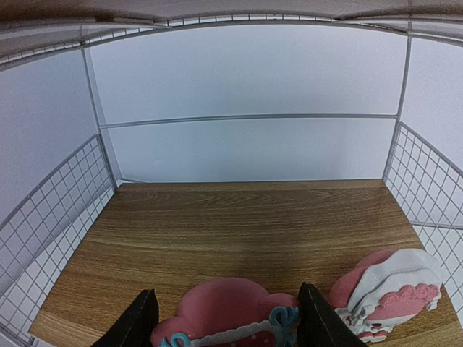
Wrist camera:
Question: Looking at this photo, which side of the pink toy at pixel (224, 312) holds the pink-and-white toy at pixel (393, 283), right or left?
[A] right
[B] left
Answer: A

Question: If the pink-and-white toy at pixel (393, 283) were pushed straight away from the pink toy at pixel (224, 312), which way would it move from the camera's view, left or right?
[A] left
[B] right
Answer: B

